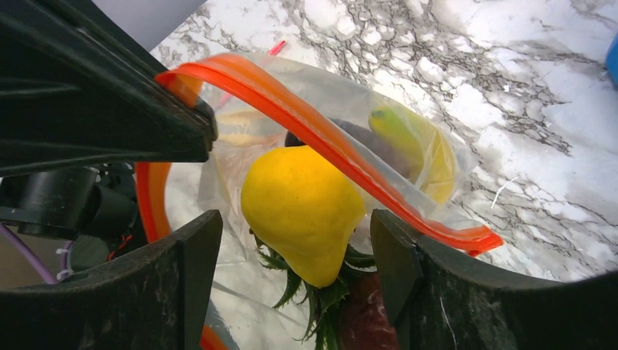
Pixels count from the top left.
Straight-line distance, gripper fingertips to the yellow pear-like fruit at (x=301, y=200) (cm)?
The gap is 0.8 centimetres.
